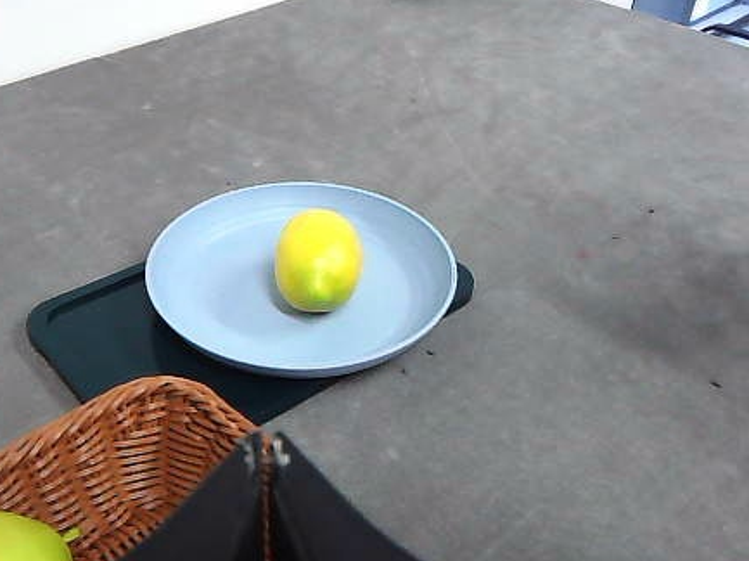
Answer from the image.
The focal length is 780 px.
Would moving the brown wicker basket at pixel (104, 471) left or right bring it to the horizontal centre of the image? right
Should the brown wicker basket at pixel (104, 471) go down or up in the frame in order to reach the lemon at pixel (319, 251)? up
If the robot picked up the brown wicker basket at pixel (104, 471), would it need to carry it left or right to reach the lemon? right
